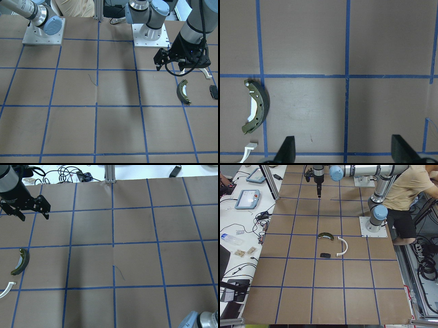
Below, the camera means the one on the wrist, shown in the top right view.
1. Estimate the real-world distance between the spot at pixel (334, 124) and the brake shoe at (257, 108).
Roughly 22.4 cm
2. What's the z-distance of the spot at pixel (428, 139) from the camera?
Roughly 47.7 cm
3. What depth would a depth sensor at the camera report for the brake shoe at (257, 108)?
Roughly 44.0 cm
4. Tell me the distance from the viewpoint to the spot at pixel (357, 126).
Roughly 46.8 cm
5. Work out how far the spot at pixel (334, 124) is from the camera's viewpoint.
Roughly 46.7 cm
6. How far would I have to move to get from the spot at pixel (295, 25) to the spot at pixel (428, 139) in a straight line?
Roughly 51.4 cm
